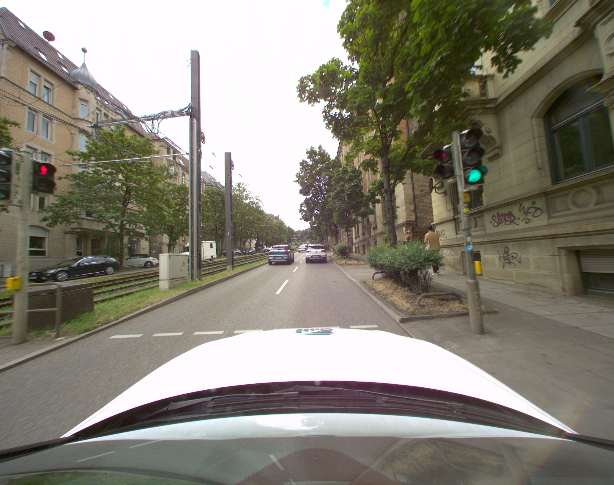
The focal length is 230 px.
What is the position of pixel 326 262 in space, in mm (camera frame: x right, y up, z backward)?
(1232, -1741, -18671)

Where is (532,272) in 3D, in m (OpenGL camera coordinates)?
(5.40, -0.76, -5.61)

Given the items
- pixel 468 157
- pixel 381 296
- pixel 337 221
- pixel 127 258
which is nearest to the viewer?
pixel 468 157

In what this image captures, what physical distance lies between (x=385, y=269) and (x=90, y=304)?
682 cm

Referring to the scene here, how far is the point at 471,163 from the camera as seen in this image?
3438 mm

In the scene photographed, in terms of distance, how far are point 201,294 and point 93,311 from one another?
9.19ft

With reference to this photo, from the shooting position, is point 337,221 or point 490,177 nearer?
point 490,177

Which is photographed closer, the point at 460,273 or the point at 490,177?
the point at 490,177

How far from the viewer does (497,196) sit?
659cm

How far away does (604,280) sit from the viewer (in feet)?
15.2

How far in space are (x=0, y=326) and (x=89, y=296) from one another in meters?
2.69

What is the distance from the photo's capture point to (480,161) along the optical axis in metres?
3.34

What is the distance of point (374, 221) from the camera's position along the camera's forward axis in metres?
20.3

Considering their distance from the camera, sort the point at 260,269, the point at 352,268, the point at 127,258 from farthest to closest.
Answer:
the point at 127,258, the point at 260,269, the point at 352,268

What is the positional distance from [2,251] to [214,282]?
68.1ft

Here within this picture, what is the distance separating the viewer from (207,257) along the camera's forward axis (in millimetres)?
29391

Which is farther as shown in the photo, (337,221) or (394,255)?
(337,221)

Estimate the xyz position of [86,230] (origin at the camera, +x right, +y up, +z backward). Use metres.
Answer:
(-21.89, 1.06, -22.38)

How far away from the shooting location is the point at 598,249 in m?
4.54

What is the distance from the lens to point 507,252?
626cm

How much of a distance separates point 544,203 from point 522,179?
82 centimetres

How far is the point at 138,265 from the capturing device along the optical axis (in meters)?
23.5

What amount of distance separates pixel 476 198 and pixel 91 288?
1104cm
